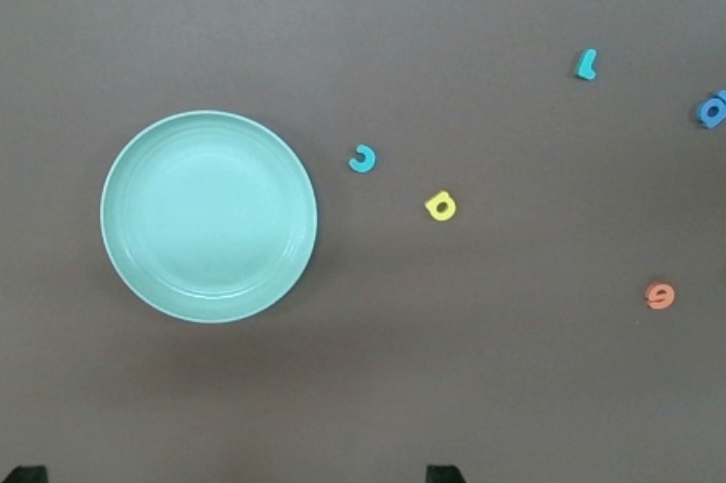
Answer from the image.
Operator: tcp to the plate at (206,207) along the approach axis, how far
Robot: 44.1 centimetres
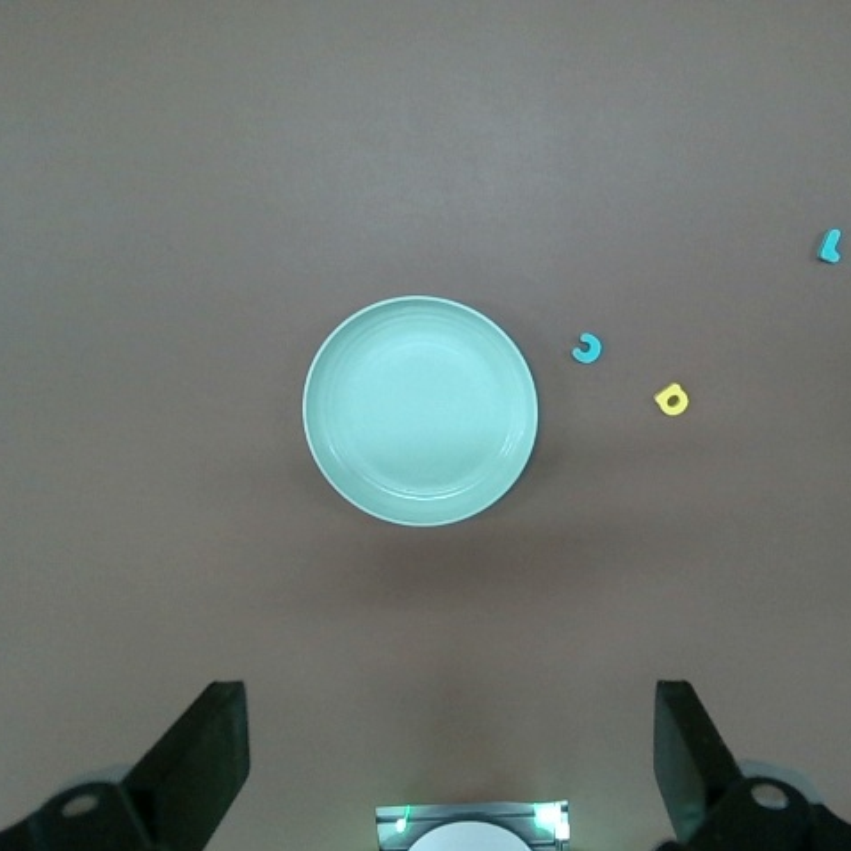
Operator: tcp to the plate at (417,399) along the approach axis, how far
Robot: 44.0 centimetres
